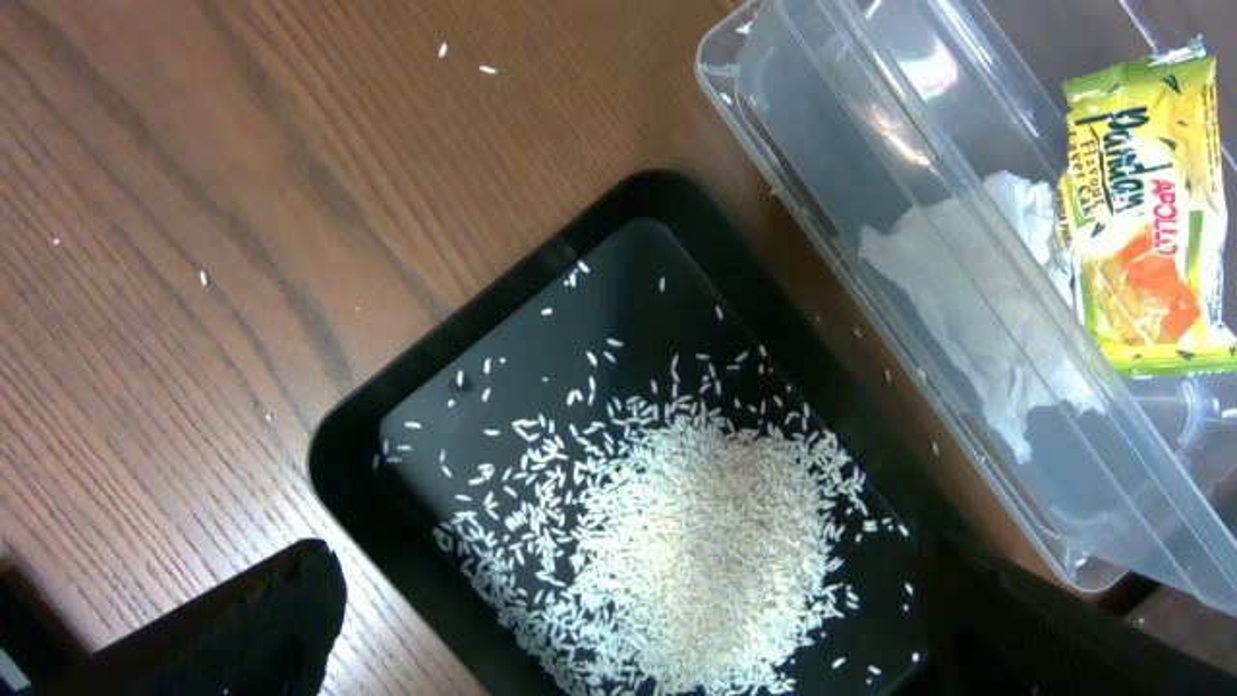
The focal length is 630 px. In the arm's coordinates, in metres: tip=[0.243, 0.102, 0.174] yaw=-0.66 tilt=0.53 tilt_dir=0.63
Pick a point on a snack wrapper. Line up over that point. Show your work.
Snack wrapper: pixel (1141, 190)
Where the gripper would land: (554, 447)
Gap right in the image ≈ 0.233 m
Gap up in the image ≈ 0.109 m
Image right, in the arm's axes = (cos(yaw), sin(yaw)) = (cos(-0.66), sin(-0.66)) = (0.790, -0.613)
Image up, in the arm's axes = (-sin(yaw), cos(yaw)) = (0.613, 0.790)
Move = gap right · image right + gap up · image up = 0.233 · (0.790, -0.613) + 0.109 · (0.613, 0.790) = (0.251, -0.057) m
Goal = tip + move = (0.243, 0.102) + (0.251, -0.057) = (0.494, 0.045) m
Length of the move = √(0.251² + (-0.057)²) = 0.257 m
Lined up already (within 0.02 m)? 0.257 ≥ 0.02, so no
